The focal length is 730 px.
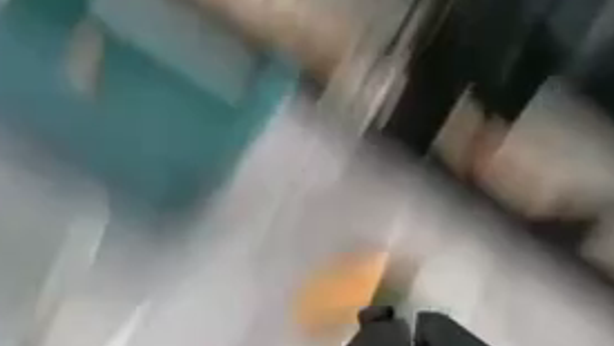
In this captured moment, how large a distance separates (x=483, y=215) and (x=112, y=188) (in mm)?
354

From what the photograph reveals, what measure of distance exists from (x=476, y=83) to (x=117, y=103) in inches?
13.54

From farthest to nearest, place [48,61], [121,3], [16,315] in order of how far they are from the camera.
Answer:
1. [121,3]
2. [48,61]
3. [16,315]

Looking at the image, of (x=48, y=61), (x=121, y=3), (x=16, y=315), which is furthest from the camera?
(x=121, y=3)

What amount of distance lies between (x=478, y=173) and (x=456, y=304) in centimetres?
18.9

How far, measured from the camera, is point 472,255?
61.9 centimetres

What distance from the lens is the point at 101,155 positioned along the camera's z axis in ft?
1.556

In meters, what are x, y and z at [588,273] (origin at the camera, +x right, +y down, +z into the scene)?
(0.276, 0.098, 0.689)

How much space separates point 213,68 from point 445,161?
0.255 m

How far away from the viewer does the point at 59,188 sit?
1.512 ft

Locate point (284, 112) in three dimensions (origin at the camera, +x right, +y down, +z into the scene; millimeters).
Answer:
(-19, -53, 650)

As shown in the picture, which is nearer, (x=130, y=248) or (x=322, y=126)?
(x=130, y=248)

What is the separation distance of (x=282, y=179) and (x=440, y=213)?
159mm

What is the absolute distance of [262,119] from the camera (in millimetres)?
472

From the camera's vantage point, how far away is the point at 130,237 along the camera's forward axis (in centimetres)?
45.6

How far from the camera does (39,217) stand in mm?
364

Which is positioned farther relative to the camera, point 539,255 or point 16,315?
point 539,255

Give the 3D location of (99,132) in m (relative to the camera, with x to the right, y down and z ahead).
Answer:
(-0.129, -0.025, 0.463)

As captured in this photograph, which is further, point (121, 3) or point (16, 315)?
point (121, 3)

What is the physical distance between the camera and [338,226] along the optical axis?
1.857ft

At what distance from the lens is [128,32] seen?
579 millimetres

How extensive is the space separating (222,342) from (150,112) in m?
0.143

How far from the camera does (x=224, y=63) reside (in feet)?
1.885
